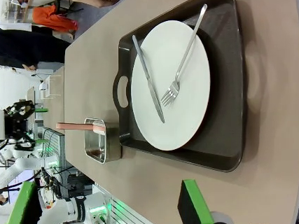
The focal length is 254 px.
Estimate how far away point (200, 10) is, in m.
0.41
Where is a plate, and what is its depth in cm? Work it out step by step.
Position in the image: (176, 108)
Edges: (170, 20), (170, 149)
Apparent size = 149 - 20 = 129 px
Real size: about 25.4 cm
Depth = focal length * real size / apparent size = 254 * 25.4 / 129 = 50.0 cm
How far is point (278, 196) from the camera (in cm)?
29.2
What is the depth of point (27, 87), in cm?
446.5
